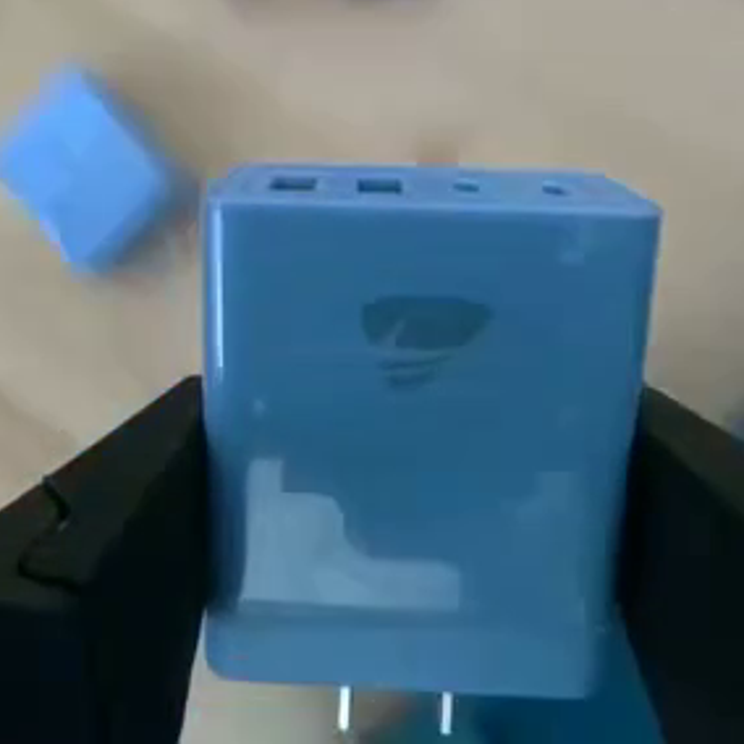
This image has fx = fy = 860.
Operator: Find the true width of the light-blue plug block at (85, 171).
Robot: I'd estimate 5.7 cm.
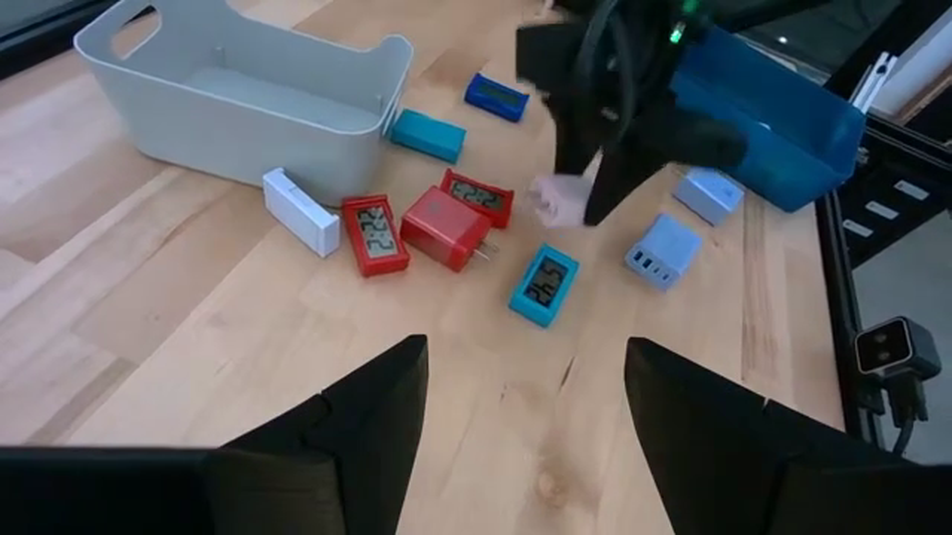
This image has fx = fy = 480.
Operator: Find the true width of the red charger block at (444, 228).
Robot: I'd estimate 5.8 cm.
